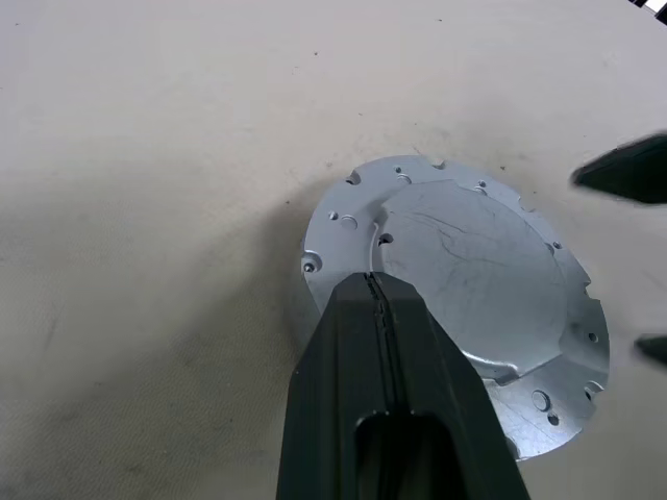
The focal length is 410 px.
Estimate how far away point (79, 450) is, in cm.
9.3
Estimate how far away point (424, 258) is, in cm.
11.1
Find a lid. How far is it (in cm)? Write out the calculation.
Location: (475, 286)
Edges: (331, 187), (603, 389)
Size in the image = sqrt((603 - 331)**2 + (389 - 187)**2) = 339 px
Physical size ~ 9.2 cm
Distance = focal length * physical size / size in the image = 410 * 9.2 / 339 = 11.1 cm
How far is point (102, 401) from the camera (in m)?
0.099
